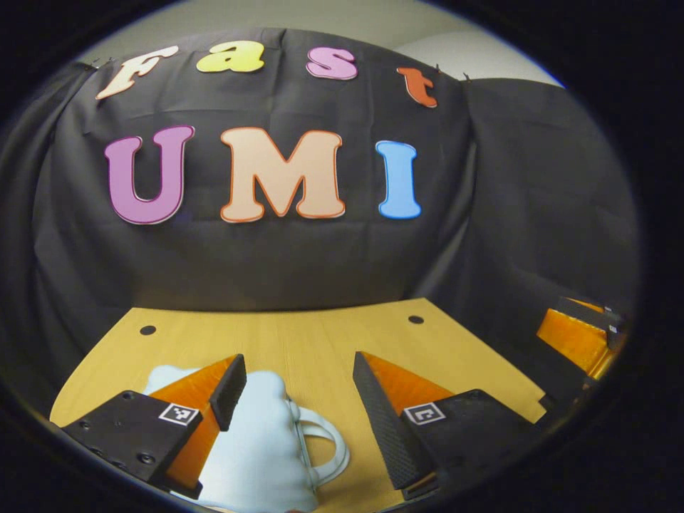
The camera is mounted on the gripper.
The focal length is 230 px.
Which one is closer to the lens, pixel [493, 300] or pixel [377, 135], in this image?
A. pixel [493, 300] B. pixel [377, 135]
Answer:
B
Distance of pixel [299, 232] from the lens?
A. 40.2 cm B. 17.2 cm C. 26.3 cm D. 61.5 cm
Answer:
D
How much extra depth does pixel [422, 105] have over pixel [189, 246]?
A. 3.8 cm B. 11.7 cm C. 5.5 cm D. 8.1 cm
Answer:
B
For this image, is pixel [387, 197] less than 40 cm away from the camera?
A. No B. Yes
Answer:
A
